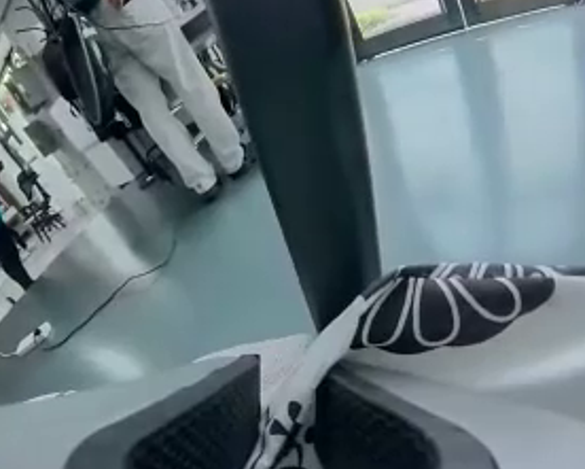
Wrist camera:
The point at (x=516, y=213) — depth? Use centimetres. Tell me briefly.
Somewhere near 62.8 cm.
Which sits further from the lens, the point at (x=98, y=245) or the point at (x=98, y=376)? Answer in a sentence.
The point at (x=98, y=245) lies farther out.
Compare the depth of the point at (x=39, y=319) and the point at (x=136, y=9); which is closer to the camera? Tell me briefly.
Going with the point at (x=136, y=9).
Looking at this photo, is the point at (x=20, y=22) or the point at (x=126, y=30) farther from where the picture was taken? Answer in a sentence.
That would be the point at (x=20, y=22).
